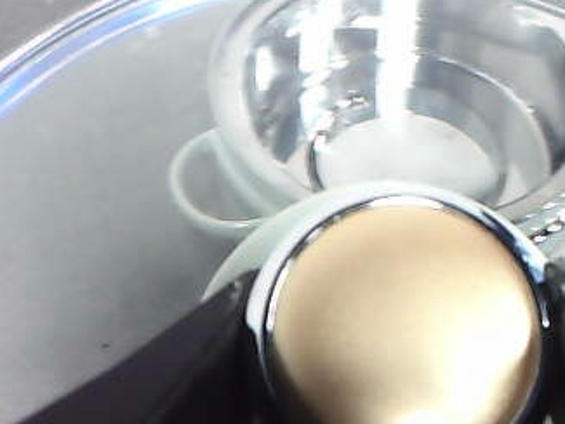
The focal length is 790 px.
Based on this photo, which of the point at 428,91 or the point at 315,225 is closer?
the point at 315,225

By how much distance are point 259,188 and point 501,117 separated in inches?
5.88

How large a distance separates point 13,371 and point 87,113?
198mm

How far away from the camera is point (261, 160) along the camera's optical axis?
41.7 centimetres

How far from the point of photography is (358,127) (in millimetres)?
449

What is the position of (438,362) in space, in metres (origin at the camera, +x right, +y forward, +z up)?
(0.020, 0.101, -0.019)

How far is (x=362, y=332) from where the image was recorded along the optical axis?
0.341ft

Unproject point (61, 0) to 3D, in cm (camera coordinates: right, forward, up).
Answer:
(-18.5, 69.1, 18.0)

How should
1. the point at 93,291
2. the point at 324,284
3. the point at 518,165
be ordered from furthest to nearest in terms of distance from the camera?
the point at 93,291, the point at 518,165, the point at 324,284

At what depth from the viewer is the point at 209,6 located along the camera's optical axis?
0.182 m

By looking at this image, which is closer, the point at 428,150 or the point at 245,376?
the point at 245,376

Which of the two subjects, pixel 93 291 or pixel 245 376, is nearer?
pixel 245 376

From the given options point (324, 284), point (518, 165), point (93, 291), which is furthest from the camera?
point (93, 291)

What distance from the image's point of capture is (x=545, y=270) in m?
0.122

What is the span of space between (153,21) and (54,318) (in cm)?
37.6

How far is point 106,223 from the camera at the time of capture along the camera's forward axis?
55.9 centimetres

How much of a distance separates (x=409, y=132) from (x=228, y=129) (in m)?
0.109

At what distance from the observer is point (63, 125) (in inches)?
23.95

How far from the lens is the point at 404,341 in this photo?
103 mm

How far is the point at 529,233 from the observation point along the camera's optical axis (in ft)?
1.295

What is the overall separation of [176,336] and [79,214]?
0.472 m

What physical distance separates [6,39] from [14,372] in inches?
11.51

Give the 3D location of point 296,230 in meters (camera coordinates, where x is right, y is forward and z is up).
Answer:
(0.002, 0.114, -0.003)
